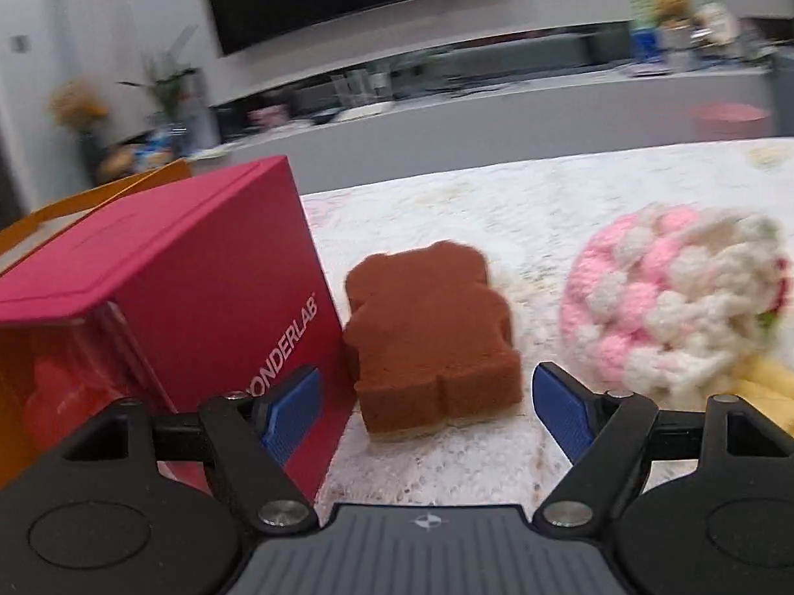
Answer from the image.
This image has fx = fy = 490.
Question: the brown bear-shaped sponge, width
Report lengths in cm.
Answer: The span of the brown bear-shaped sponge from edge to edge is 7.2 cm.

